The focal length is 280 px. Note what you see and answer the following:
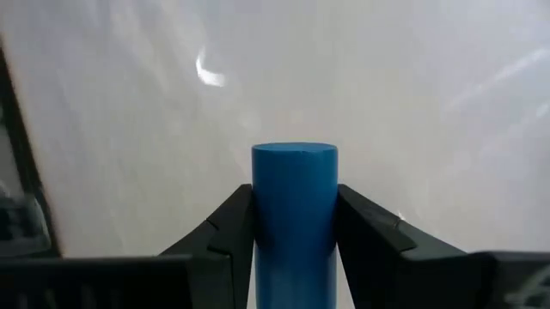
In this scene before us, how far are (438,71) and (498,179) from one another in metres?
0.089

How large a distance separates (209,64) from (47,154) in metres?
0.170

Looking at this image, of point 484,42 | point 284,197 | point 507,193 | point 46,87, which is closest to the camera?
point 284,197

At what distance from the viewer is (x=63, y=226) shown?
236 millimetres

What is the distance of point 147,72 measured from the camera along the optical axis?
0.838 ft

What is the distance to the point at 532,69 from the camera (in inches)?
7.98

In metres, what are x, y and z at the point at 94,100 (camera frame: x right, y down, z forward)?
(-0.165, -0.049, 0.258)

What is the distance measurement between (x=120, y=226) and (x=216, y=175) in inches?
3.53

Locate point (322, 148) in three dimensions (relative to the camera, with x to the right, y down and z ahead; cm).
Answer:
(1.6, -0.2, 9.1)

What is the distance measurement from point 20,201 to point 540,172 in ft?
1.300

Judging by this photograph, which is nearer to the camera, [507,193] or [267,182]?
[267,182]

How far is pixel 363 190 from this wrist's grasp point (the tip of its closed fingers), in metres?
0.110

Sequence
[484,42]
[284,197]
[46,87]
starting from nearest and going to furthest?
1. [284,197]
2. [484,42]
3. [46,87]

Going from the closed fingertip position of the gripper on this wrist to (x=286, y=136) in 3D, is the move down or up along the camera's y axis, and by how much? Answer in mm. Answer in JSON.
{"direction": "up", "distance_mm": 32}

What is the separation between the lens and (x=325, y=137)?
0.710 feet

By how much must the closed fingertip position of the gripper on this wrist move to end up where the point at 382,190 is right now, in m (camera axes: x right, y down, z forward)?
(0.069, 0.008, 0.092)

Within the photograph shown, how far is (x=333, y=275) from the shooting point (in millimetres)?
98

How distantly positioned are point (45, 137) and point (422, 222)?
329mm

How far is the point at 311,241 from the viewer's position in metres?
0.091

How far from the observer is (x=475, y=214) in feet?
0.619

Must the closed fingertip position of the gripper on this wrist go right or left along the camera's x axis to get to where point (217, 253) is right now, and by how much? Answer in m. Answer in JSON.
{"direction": "left", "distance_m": 0.022}

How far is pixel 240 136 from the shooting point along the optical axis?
0.746 ft

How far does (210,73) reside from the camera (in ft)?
0.803

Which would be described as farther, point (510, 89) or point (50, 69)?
point (50, 69)

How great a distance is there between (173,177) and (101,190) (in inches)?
2.59

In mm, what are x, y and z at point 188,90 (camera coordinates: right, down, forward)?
(-74, -55, 245)

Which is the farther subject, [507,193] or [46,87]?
[46,87]
